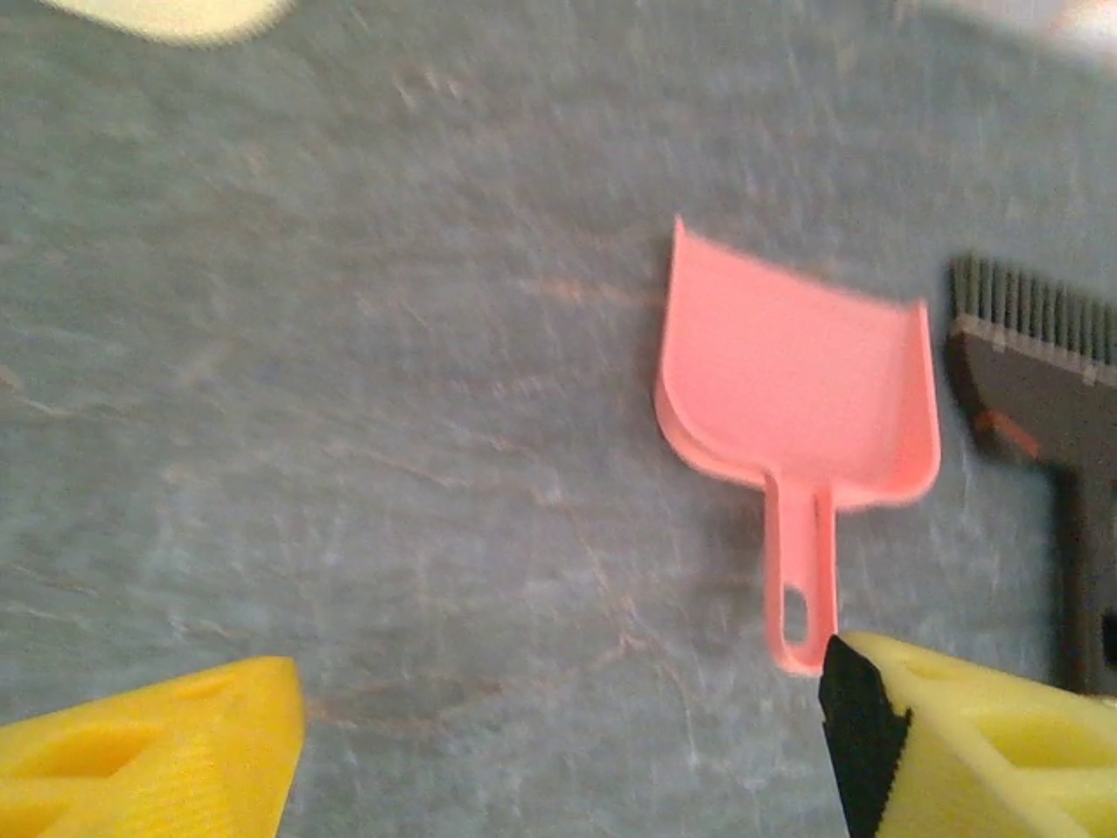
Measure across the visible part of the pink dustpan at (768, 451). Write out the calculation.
True size ≈ 12.3 cm
Edge pixels: (668, 439), (936, 472)
Size in the image = √((936 - 668)² + (472 - 439)²) = 270 px
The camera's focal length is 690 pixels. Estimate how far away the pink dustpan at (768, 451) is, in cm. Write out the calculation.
Distance from the camera = focal length × true size / size in the image = 690 × 12.3 / 270 = 31.4 cm
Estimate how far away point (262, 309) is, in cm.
29.5
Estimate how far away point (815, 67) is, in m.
0.416
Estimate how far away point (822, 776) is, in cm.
28.4
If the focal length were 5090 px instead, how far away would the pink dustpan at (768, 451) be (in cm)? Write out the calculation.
Distance from the camera = focal length × true size / size in the image = 5090 × 12.3 / 270 = 231.9 cm
